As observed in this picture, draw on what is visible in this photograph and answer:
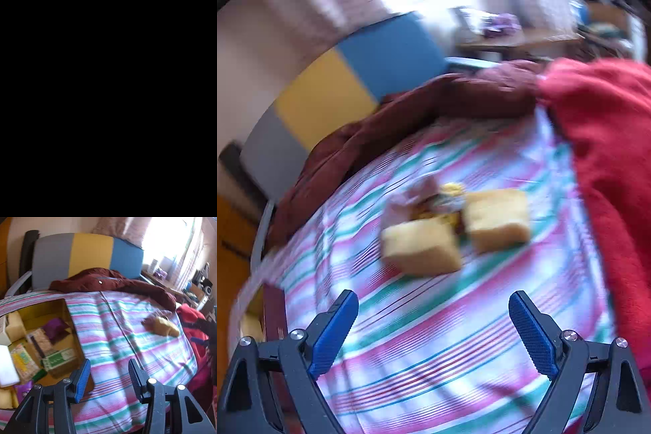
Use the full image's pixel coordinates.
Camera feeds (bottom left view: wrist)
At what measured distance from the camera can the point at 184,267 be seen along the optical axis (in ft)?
3.678

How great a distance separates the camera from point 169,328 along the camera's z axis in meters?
0.339

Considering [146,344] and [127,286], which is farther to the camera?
[127,286]

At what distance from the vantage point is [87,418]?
0.436ft

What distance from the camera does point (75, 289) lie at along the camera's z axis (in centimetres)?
40.6

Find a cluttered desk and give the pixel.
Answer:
(170, 283)

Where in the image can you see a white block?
[3, 365]

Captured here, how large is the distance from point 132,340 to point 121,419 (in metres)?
0.213

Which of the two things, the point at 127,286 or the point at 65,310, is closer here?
the point at 65,310

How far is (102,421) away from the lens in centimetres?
13.4

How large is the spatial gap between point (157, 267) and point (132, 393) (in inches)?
58.27

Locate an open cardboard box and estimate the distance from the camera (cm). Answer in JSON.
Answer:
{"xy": [72, 324], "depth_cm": 23.8}

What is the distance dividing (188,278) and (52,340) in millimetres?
2092

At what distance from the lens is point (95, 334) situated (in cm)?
28.8

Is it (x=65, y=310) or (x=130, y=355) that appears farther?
(x=65, y=310)

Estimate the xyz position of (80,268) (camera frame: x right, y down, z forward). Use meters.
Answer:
(-0.252, -0.525, 0.818)

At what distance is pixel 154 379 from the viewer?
72mm

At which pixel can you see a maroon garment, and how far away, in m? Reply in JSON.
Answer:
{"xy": [112, 282], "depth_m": 0.478}

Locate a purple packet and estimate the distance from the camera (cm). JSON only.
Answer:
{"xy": [56, 328], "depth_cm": 24.2}

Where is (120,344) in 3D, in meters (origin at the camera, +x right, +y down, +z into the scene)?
(0.033, 0.053, 0.280)

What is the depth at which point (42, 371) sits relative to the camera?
17.1 cm

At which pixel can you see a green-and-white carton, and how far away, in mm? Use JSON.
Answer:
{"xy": [60, 359], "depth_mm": 179}

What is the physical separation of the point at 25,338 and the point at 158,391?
12.58 inches
